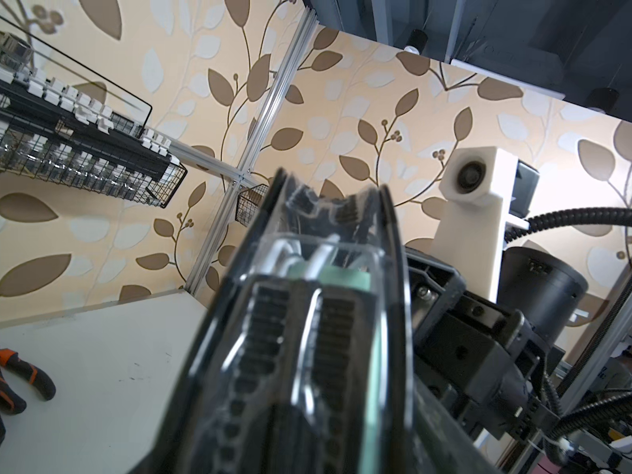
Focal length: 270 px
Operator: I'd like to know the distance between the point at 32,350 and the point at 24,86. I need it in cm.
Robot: About 43 centimeters, straight-line.
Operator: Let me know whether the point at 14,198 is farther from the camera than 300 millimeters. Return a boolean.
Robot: true
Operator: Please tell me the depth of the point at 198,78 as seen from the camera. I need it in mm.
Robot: It's roughly 630 millimeters from the lens.
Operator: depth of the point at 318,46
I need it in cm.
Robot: Approximately 84 centimeters.
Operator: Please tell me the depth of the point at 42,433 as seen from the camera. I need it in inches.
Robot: 15 inches, roughly.
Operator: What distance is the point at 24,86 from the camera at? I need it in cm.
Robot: I'd estimate 30 centimeters.
